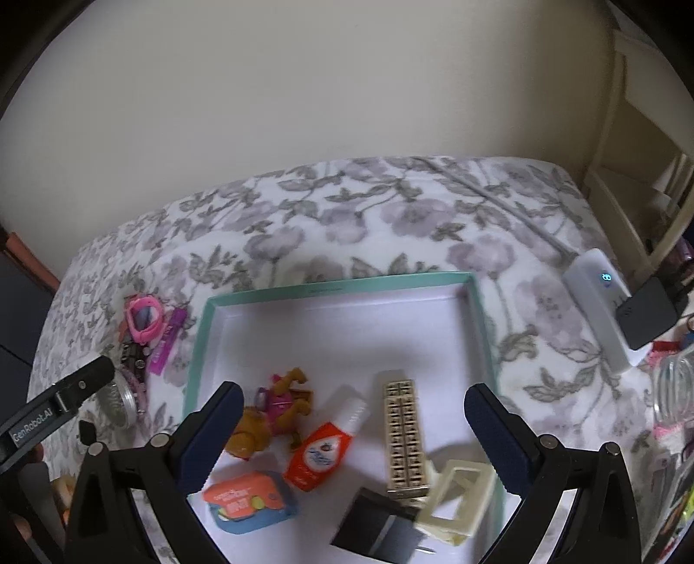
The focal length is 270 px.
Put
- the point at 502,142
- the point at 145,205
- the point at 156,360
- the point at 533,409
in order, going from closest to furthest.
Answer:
the point at 533,409
the point at 156,360
the point at 502,142
the point at 145,205

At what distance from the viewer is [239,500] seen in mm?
140

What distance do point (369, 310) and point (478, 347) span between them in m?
0.091

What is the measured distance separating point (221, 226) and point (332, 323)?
22.3 centimetres

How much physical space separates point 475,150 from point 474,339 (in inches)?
11.58

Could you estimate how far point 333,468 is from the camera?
0.153m

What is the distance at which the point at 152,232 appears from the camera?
372 mm

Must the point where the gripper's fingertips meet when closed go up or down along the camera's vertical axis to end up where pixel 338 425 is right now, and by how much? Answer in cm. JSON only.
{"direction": "down", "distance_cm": 4.1}

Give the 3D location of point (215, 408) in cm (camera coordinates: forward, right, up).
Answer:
(8.1, -4.8, -3.6)

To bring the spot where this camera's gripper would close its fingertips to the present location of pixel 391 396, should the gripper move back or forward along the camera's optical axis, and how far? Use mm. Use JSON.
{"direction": "forward", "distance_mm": 33}

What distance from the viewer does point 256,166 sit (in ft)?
1.181

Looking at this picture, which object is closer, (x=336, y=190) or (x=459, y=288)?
(x=459, y=288)

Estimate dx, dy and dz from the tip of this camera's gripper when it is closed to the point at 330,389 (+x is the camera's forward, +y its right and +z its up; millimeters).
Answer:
(64, -17, -26)

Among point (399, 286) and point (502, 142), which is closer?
point (399, 286)

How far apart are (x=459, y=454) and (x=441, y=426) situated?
25mm

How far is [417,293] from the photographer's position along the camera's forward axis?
210 millimetres

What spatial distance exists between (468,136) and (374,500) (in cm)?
42.0

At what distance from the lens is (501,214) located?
24.5cm

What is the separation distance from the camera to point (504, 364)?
17.8 cm

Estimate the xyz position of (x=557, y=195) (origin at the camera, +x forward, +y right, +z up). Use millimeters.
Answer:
(248, 267, 143)

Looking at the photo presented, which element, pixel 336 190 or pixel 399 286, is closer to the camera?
pixel 399 286

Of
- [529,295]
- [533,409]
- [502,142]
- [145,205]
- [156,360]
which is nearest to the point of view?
[533,409]

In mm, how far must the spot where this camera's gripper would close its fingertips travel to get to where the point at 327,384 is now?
72

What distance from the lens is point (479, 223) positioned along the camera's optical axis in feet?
0.799

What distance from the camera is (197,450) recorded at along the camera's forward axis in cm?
6.4

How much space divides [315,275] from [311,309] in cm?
3.8

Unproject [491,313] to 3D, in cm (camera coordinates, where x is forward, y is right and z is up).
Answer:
(19.9, 11.5, -0.7)
